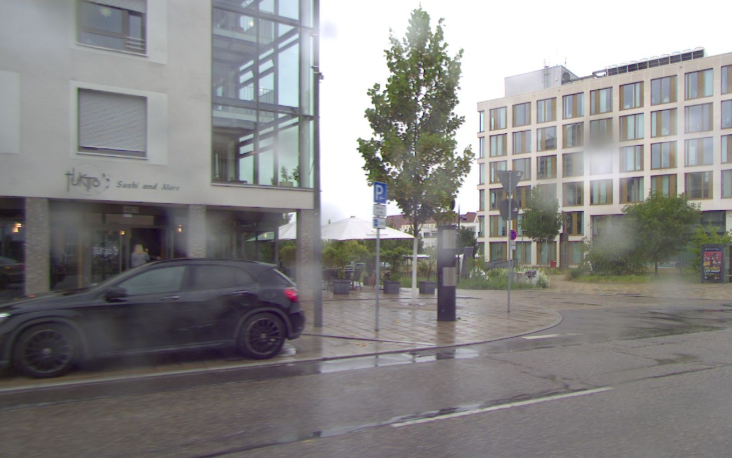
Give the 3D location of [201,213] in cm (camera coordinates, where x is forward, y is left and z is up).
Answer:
(1754, 520, 45)

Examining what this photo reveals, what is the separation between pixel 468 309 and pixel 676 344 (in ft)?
18.9

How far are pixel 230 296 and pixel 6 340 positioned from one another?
2713 millimetres

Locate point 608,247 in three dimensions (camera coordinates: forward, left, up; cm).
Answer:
(3901, -1863, -136)

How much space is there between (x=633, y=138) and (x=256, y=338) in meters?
56.1

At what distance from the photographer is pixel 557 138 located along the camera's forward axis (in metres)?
60.1

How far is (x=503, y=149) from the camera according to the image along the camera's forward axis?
65.5 meters

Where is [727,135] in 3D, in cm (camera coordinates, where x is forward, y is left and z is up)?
(4839, -3515, 878)

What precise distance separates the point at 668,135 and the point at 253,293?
55490mm

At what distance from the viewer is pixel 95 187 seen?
16325mm

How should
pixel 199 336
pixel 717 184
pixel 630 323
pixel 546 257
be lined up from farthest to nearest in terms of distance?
pixel 546 257
pixel 717 184
pixel 630 323
pixel 199 336

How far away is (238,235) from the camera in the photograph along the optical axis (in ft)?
74.6

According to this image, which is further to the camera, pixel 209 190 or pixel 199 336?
pixel 209 190

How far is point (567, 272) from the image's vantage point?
4229 cm

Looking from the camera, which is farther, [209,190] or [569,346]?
[209,190]

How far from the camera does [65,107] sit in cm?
1607

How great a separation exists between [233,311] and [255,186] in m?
10.6

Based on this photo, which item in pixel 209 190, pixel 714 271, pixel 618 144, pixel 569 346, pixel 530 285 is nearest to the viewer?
pixel 569 346

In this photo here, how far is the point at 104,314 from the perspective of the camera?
7386 mm

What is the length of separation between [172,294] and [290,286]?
169 centimetres

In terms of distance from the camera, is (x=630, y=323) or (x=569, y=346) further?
(x=630, y=323)

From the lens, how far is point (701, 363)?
23.5ft

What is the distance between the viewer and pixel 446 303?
475 inches
